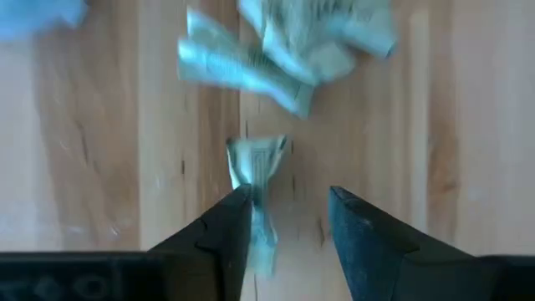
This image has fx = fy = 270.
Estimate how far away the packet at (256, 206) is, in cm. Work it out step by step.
Actual size: about 5.8 cm
Opposite edges: (256, 139), (256, 272)
Apparent size = 272 - 139 = 133 px
Depth = focal length * actual size / apparent size = 270 * 5.8 / 133 = 11.8 cm
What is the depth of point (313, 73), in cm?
10.2
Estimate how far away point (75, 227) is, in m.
0.117
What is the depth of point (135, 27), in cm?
11.6
